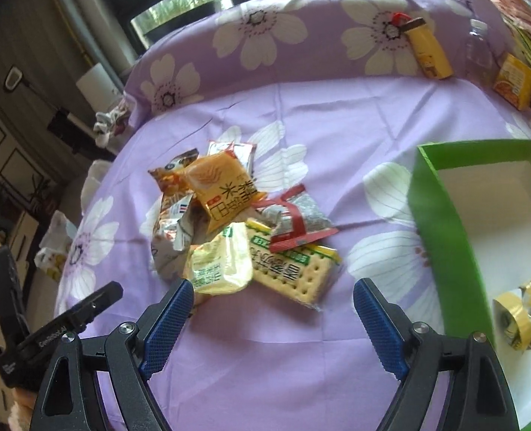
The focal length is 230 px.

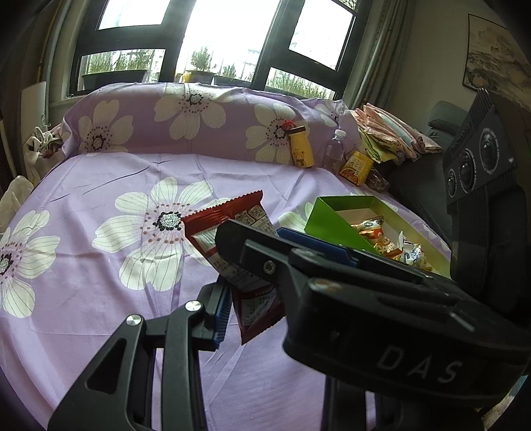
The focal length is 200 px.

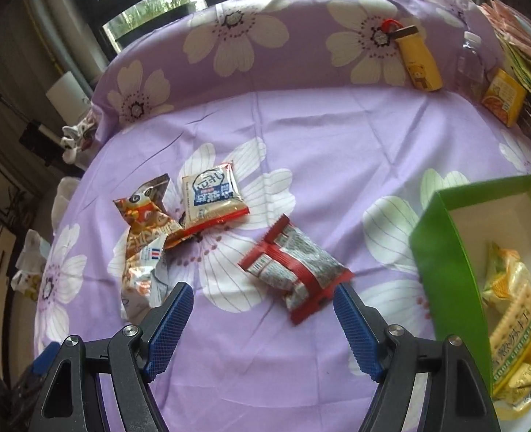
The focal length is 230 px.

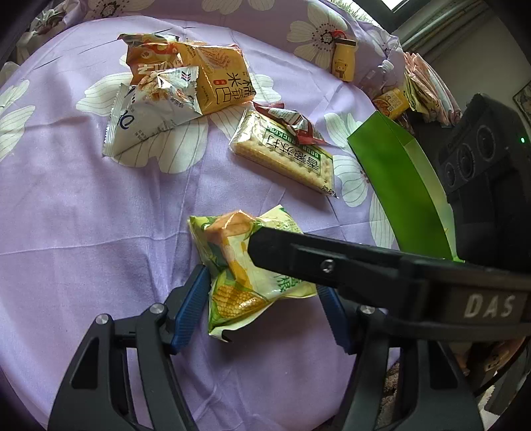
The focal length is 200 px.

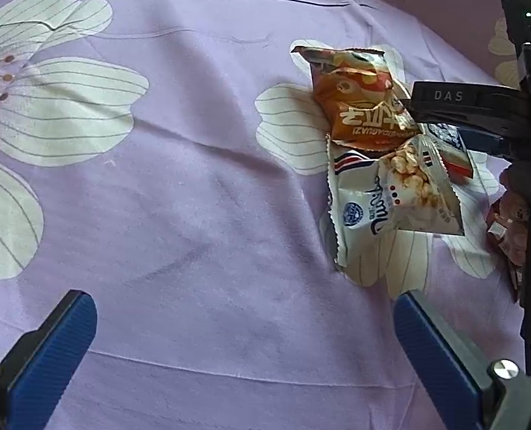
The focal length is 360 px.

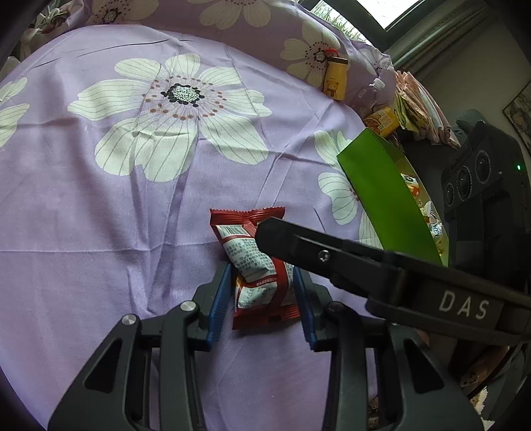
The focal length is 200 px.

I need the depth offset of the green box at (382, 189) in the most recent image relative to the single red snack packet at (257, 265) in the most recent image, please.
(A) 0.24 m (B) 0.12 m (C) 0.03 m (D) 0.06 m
(B)

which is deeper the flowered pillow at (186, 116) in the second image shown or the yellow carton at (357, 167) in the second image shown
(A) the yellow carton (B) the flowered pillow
(A)

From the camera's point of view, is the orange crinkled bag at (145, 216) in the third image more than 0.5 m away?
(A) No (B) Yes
(A)

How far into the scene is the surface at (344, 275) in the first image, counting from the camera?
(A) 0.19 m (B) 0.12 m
(A)

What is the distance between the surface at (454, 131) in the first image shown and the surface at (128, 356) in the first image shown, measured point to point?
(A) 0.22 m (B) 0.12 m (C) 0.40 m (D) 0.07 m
(C)

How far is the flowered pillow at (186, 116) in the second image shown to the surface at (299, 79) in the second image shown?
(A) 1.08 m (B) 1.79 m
(A)

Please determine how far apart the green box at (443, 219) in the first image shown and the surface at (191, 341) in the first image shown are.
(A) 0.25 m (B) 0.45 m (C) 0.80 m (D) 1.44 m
(A)

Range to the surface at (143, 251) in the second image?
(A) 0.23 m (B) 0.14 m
(A)

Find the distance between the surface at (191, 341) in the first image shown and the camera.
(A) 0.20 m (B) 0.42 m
(A)

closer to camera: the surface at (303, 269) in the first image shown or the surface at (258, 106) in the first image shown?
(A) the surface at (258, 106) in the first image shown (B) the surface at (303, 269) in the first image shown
(B)

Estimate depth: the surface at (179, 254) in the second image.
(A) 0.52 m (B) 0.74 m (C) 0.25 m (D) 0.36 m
(C)

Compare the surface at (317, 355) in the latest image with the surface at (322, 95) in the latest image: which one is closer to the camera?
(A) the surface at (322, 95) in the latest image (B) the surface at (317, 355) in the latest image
(B)

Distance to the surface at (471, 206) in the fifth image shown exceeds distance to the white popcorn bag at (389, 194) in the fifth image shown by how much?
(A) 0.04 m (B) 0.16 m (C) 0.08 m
(C)

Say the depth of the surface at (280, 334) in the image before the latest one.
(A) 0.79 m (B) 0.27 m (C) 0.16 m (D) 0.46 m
(C)

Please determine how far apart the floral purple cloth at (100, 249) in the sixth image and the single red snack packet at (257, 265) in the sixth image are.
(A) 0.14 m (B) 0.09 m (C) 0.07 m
(B)

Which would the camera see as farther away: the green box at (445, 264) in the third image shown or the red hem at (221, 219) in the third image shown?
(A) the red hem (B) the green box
(A)

